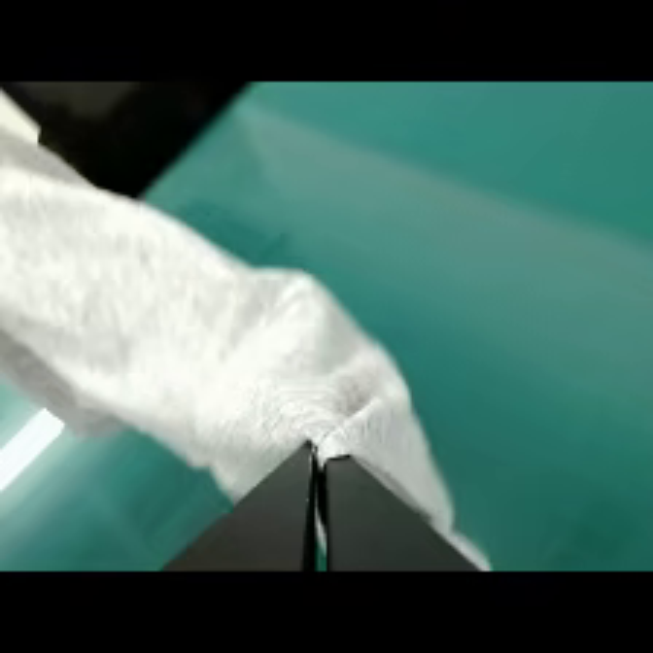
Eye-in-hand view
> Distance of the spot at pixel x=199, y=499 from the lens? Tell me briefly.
Around 66.0 centimeters.
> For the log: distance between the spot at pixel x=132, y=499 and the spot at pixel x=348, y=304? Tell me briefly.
Just about 30.5 centimeters.
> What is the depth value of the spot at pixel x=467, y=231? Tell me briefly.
71.5 centimeters, roughly.
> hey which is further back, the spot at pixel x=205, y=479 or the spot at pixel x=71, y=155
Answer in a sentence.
That would be the spot at pixel x=71, y=155.
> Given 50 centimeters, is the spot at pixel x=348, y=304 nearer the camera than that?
No
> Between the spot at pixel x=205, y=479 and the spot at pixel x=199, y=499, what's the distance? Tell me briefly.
Roughly 2.1 centimeters in a straight line.
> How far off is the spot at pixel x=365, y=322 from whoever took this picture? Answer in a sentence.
It's roughly 69.8 centimeters from the lens.
